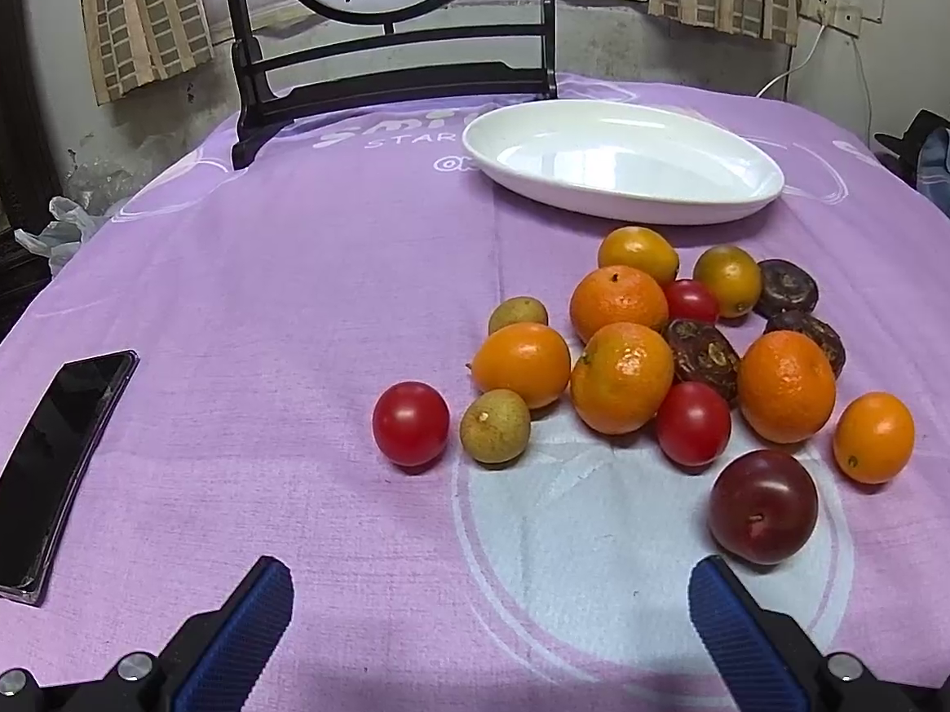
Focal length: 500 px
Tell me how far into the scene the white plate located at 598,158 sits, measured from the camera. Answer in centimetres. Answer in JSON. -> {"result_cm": 37.8}
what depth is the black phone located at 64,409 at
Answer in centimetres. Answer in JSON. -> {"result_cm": 21.5}
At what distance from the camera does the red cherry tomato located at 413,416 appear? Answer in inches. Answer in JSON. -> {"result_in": 6.9}
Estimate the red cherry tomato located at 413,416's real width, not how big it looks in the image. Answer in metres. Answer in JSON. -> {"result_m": 0.028}
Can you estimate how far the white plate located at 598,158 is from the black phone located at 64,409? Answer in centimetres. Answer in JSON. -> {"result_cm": 43.7}
